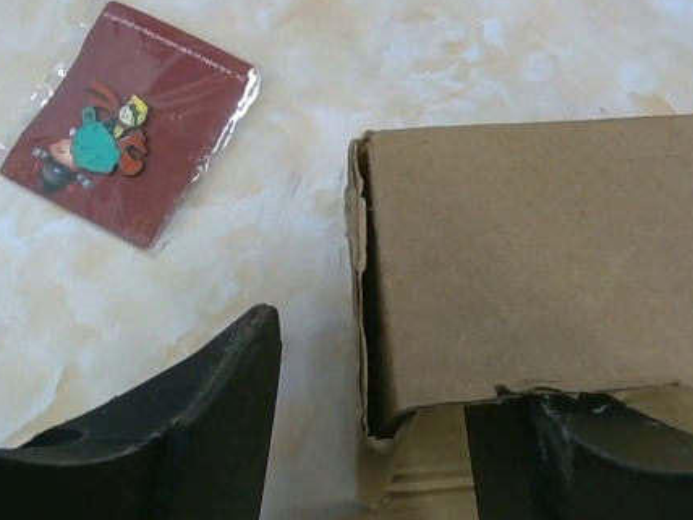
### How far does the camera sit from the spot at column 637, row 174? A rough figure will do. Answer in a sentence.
The spot at column 637, row 174 lies at roughly 99 mm from the camera.

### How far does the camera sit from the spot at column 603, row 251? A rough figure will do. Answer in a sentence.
In this image, the depth of the spot at column 603, row 251 is roughly 93 mm.

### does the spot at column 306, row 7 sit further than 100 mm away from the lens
yes

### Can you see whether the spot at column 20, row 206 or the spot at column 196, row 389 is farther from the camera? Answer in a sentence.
In this photo, of the spot at column 20, row 206 and the spot at column 196, row 389, the more distant one is the spot at column 20, row 206.

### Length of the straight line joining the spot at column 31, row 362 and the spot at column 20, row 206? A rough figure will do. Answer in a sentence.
The 3D distance between the spot at column 31, row 362 and the spot at column 20, row 206 comes to 52 mm.

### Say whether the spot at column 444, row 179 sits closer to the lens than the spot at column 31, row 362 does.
yes

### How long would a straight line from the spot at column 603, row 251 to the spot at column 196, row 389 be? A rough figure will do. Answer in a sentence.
The estimated distance from the spot at column 196, row 389 to the spot at column 603, row 251 is 63 mm.

